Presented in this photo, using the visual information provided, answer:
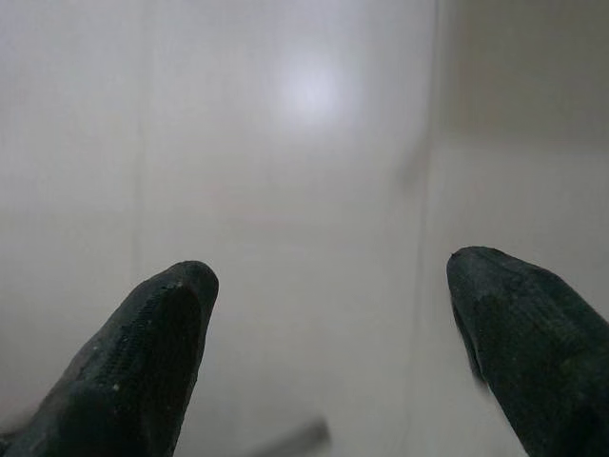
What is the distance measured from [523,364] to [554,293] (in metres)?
0.014

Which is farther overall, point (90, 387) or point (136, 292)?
point (136, 292)

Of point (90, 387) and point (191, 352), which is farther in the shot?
point (191, 352)

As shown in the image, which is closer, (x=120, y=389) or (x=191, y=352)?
(x=120, y=389)

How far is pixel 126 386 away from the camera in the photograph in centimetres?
6.0

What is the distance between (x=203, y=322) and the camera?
91 mm

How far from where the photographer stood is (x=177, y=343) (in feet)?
0.247

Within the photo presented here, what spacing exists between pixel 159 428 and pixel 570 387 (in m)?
0.068

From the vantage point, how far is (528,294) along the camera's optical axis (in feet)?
0.231

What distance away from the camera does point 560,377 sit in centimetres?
6.2

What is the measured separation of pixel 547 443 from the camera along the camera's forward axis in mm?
64

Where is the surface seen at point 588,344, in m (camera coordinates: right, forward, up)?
(0.043, 0.060, -0.018)

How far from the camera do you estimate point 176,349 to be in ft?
0.247

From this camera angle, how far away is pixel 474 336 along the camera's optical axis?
0.086 m

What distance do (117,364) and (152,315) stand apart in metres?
0.011

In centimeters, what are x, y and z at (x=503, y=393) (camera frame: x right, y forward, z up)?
(3.8, 7.5, -3.2)

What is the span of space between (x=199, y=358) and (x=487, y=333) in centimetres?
6.3

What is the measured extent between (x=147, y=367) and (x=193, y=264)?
0.033 metres

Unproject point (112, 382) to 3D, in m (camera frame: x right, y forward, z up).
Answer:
(-0.030, 0.060, -0.024)

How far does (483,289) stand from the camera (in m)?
0.081
